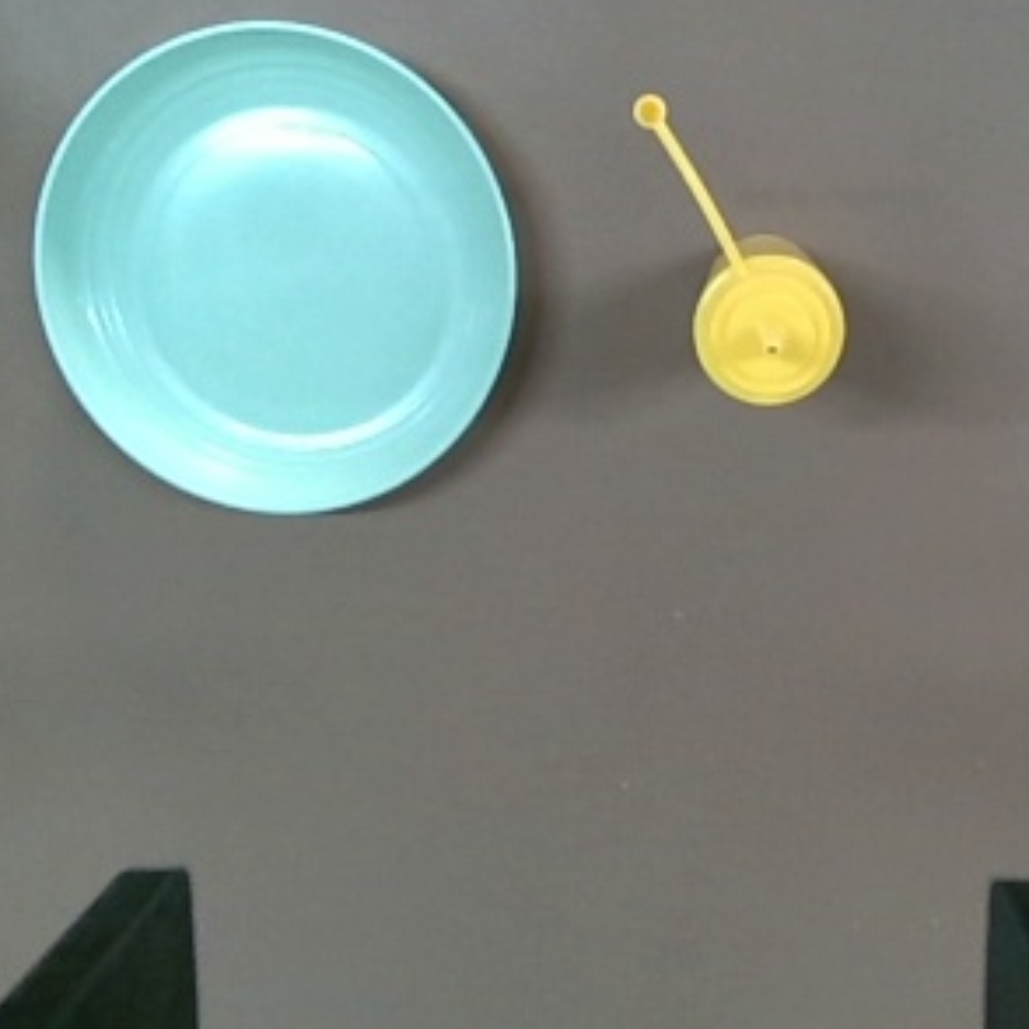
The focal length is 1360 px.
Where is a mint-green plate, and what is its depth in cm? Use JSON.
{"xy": [274, 225], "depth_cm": 56.6}
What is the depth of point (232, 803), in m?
0.617
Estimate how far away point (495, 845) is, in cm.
61.5
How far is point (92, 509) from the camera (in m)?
0.596
